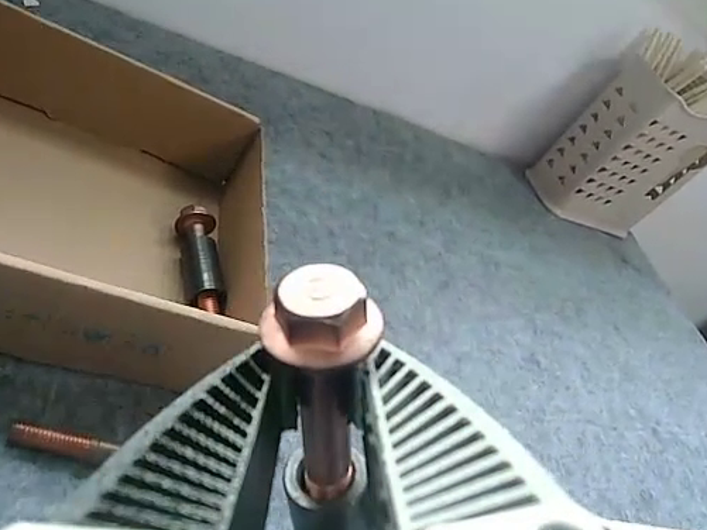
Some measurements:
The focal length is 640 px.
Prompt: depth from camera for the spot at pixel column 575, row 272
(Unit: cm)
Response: About 58.9 cm.

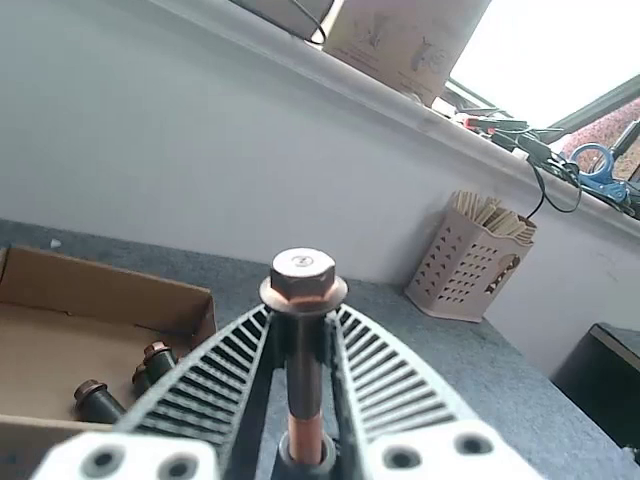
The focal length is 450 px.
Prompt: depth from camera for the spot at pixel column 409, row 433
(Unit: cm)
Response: About 7.4 cm.

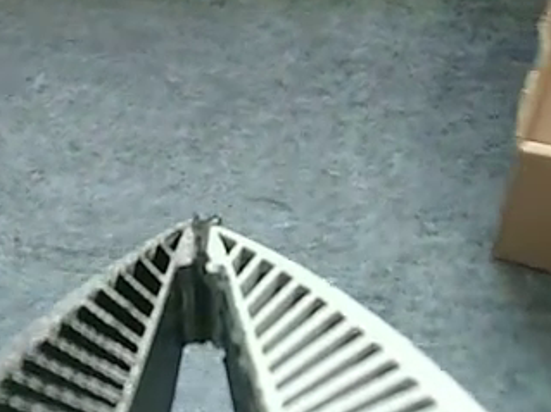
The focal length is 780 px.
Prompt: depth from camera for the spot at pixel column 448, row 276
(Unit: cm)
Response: About 24.4 cm.

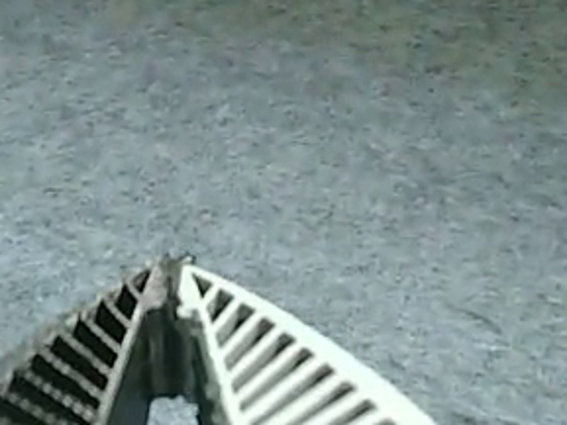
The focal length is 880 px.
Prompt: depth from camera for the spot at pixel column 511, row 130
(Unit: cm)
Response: About 32.0 cm.

